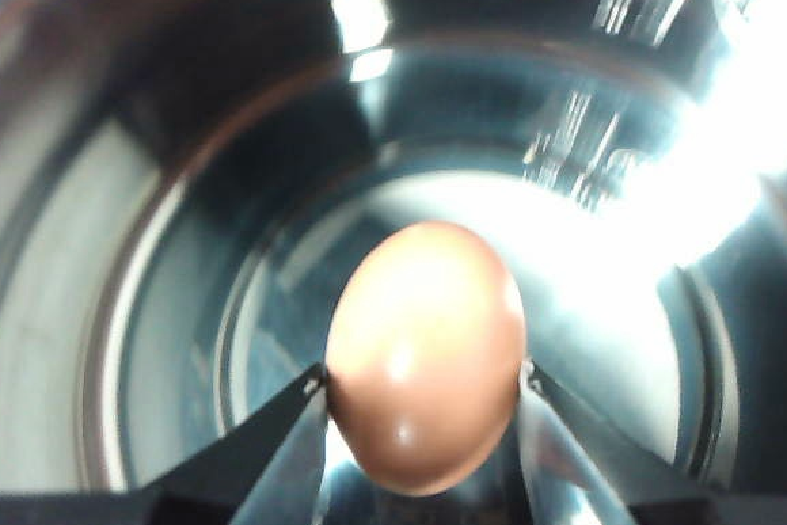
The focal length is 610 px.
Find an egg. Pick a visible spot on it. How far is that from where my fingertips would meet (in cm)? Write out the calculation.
Where the fingertips would meet: at (424, 379), depth ≈ 13.4 cm
Egg: at (428, 330), depth ≈ 11.5 cm
Ahead = object depth − fingertip depth = 11.5 − 13.4 = -1.9 cm
Right of the fingertips ≈ 0.1 cm
Down from the fingertips ≈ -1.3 cm
Straight-line distance = √(ahead² + right² + down²) = √((-1.9)² + 0.1² + (-1.3)²) = 2.3 cm
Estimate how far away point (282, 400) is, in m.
0.109
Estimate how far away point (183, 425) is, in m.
0.166
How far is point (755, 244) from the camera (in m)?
0.160
